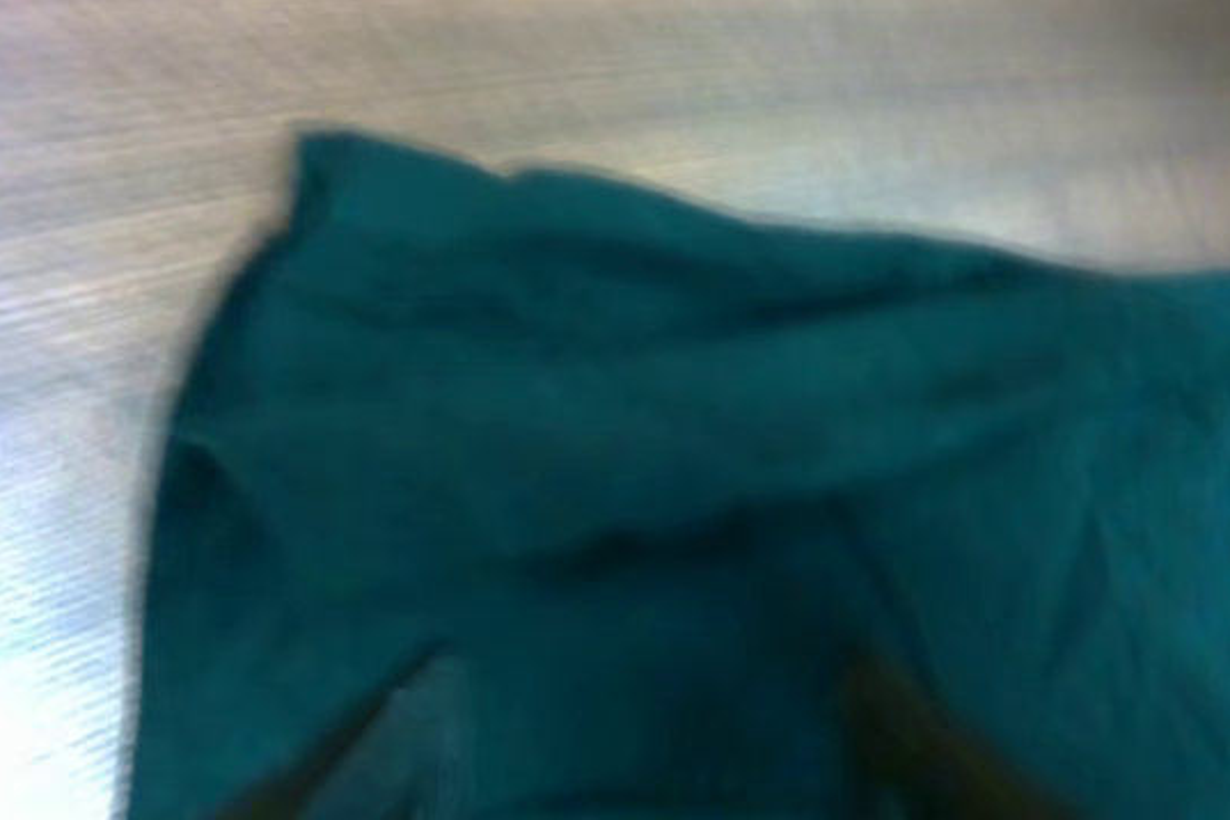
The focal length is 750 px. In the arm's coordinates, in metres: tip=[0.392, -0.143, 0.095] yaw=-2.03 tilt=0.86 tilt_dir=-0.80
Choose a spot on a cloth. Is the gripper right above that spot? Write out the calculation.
Cloth: at (633, 445)
Where the gripper would land: (498, 672)
Gap right in the picture ~ 0.032 m
Gap up in the picture ~ 0.062 m
Picture right, in the arm's axes = (cos(yaw), sin(yaw)) = (cos(-2.03), sin(-2.03)) = (-0.443, -0.896)
Picture up, in the arm's axes = (-sin(yaw), cos(yaw)) = (0.896, -0.443)
Move = gap right * picture right + gap up * picture up = 0.032 * (-0.443, -0.896) + 0.062 * (0.896, -0.443) = (0.041, -0.056) m
Target = tip + move = (0.392, -0.143) + (0.041, -0.056) = (0.433, -0.199) m
Distance to move = sqrt(0.041**2 + (-0.056)**2) = 0.069 m
Lined up (within 0.02 m)? 0.069 >= 0.02, so no
